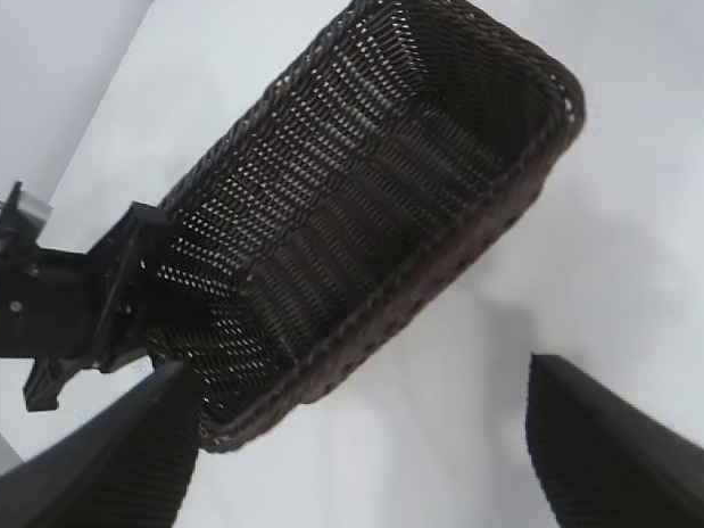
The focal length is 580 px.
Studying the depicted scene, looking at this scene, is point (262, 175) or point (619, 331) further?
point (262, 175)

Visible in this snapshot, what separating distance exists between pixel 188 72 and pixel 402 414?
1.575ft

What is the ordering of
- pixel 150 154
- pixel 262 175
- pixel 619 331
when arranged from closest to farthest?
pixel 619 331 < pixel 262 175 < pixel 150 154

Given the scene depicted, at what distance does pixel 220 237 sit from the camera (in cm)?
44.3

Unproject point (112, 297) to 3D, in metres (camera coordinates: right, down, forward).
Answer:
(-0.145, 0.020, 0.356)

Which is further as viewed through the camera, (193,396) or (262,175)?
(262,175)

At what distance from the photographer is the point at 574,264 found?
363 mm

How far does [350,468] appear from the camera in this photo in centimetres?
38.5

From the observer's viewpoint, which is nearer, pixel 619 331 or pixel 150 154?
pixel 619 331

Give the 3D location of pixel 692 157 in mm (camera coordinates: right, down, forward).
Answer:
(206, -65, 356)

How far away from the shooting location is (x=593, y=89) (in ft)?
1.339

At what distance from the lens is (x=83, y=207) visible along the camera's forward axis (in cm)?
66.2

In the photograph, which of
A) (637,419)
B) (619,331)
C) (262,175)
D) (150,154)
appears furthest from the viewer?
(150,154)

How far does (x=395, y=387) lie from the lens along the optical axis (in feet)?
1.285

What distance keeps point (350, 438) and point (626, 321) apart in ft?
0.613

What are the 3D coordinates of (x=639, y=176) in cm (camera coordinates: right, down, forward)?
(17.9, -5.4, 36.6)

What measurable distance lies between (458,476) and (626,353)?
11.9 centimetres

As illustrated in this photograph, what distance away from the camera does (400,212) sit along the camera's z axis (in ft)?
1.387

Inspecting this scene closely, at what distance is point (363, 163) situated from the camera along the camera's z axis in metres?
0.456

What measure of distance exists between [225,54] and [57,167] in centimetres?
27.0

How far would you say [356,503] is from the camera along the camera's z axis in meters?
0.374

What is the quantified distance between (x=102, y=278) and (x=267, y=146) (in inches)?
5.80

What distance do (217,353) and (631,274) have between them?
0.268m
